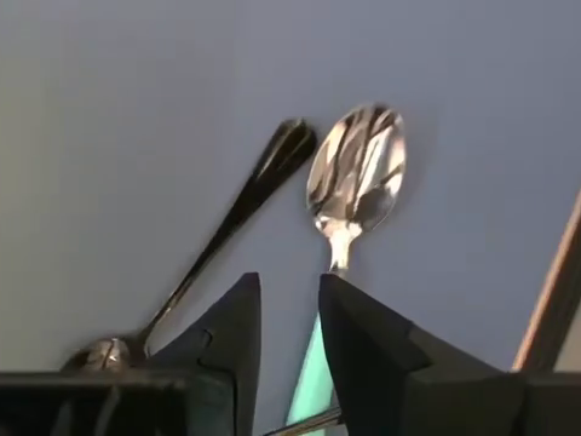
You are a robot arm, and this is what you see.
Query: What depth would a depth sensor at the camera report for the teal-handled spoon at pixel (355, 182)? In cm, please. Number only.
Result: 17.0
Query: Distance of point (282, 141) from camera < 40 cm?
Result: yes
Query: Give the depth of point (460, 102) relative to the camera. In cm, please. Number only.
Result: 17.7
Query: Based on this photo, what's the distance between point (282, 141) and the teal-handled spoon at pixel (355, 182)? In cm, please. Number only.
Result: 3.6
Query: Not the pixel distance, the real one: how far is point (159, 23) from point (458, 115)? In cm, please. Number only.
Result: 13.0
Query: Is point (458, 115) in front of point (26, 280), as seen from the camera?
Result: no
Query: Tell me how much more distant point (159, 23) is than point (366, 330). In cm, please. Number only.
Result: 6.8
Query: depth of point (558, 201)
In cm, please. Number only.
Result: 20.0
